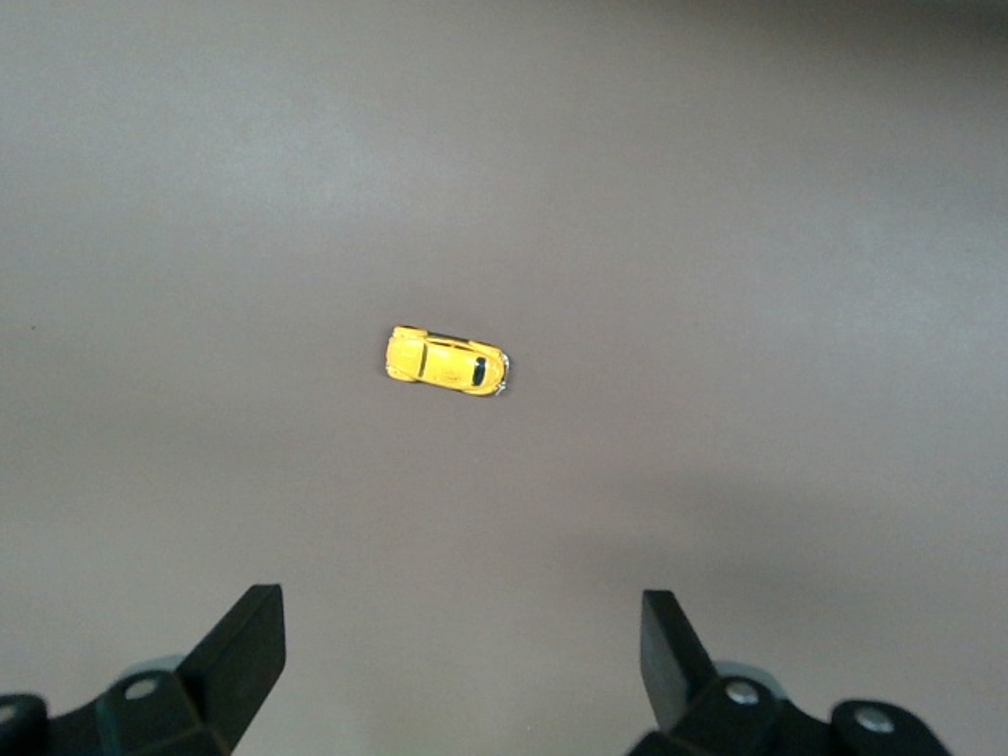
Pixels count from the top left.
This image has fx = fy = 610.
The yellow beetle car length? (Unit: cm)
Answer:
10.6 centimetres.
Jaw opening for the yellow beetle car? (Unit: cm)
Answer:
4.4 centimetres.
